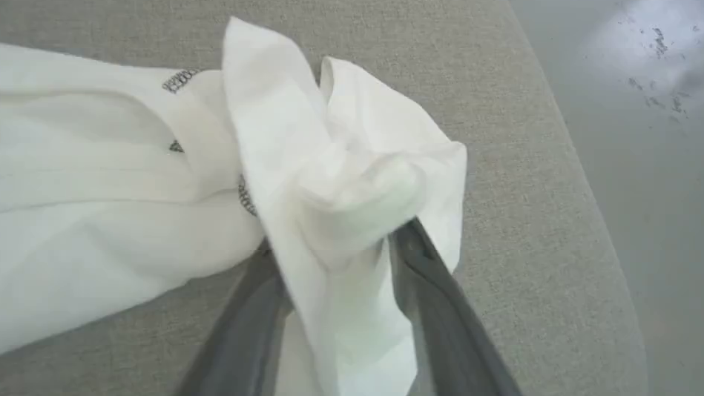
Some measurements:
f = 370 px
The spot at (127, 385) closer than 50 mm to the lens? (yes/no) No
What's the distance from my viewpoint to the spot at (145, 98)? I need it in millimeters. 147 mm
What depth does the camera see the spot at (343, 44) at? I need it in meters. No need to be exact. 0.21 m
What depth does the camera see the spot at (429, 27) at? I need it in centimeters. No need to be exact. 24 cm
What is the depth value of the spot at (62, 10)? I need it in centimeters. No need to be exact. 16 cm
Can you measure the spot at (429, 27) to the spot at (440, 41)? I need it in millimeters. 13 mm
